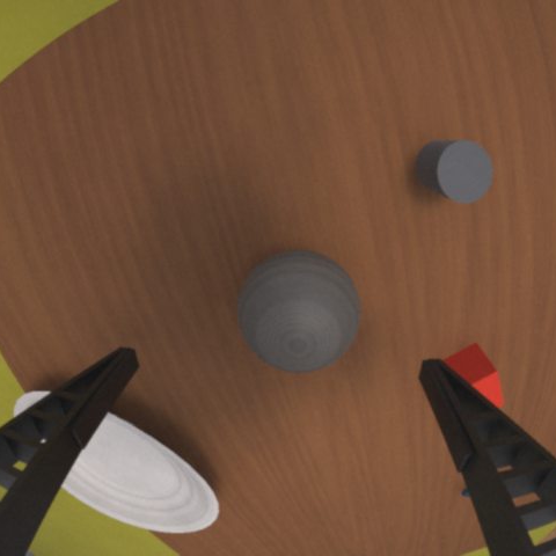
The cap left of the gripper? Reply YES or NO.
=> NO
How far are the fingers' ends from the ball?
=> 1.8 centimeters
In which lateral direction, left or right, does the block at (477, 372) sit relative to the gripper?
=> Right
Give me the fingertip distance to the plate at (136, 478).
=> 20.1 centimeters
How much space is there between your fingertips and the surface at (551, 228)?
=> 13.7 centimeters
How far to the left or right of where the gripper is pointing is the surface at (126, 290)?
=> Left: 7.3 centimeters
